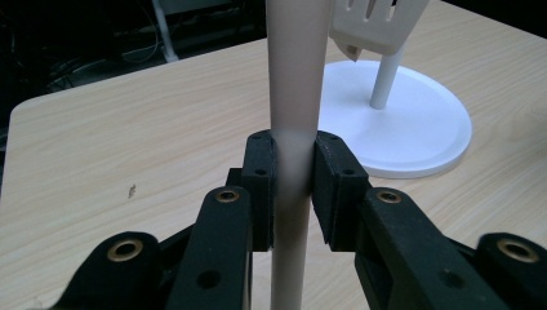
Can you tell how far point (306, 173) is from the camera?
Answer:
10 centimeters
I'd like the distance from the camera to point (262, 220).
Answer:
8 centimeters
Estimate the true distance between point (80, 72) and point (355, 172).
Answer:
192 centimeters
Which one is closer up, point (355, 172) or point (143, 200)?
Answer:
point (355, 172)
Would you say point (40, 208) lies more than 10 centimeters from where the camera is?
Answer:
yes
